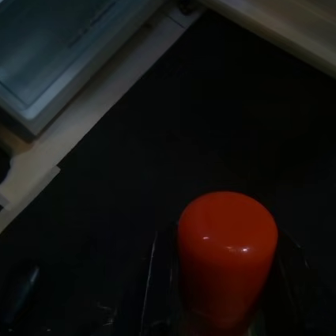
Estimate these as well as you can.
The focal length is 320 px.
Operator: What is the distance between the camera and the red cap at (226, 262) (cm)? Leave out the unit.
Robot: 7.1
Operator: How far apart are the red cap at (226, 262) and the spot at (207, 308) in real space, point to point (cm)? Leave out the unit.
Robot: 1.8
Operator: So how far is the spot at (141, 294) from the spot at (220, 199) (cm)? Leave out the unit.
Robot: 3.0
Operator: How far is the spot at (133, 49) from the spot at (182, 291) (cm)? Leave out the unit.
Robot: 63.9
